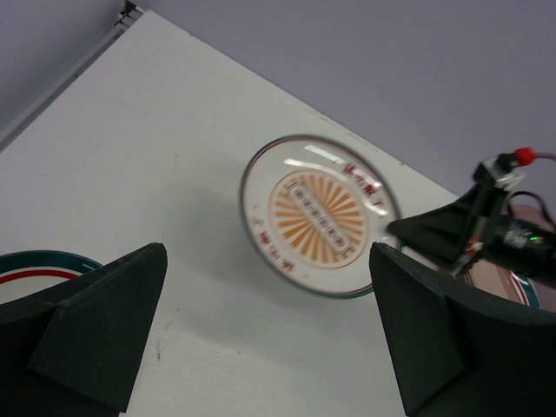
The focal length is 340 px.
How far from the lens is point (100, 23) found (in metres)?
0.582

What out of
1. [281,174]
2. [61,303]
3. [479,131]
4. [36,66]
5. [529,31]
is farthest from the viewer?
[479,131]

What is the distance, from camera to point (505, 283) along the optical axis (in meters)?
0.517

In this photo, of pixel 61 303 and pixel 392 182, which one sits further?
pixel 392 182

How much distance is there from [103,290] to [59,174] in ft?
1.305

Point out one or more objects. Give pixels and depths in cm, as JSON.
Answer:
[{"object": "plate", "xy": [317, 216], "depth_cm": 37.9}]

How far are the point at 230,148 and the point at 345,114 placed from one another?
0.319 metres

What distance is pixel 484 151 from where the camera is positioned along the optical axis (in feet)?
2.555

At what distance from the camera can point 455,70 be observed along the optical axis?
25.70 inches

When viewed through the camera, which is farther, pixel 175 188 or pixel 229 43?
pixel 229 43

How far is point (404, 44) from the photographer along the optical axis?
63.3 cm

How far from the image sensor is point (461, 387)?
76 mm

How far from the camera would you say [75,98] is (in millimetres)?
480

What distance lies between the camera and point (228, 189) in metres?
0.524

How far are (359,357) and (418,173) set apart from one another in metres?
0.517

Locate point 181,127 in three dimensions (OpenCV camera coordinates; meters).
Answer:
(-0.161, -0.138, 0.547)

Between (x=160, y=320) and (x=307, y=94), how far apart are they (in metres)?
0.556

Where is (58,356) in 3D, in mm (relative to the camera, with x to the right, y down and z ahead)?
(-52, 33, 78)
